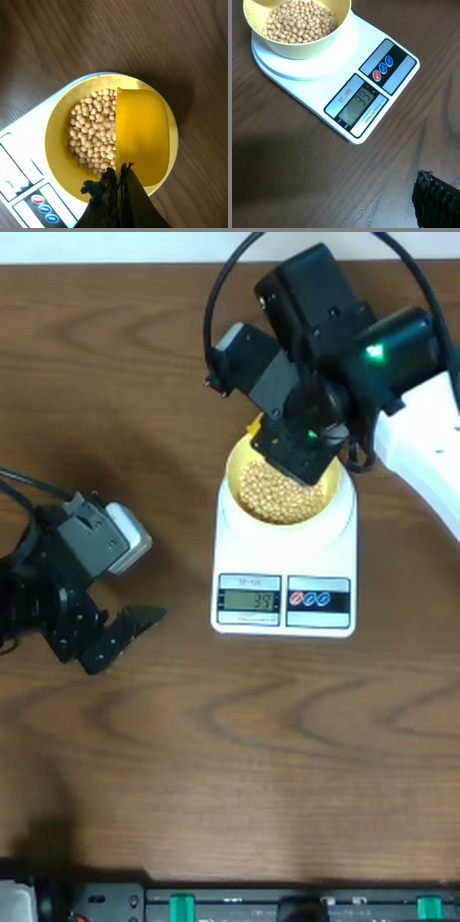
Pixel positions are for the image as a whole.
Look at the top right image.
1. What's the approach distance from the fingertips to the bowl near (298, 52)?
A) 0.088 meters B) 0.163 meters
B
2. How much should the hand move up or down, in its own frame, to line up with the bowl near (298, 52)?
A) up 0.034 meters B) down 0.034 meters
A
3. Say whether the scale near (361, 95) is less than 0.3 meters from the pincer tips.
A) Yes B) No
A
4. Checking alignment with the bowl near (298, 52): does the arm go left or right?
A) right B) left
B
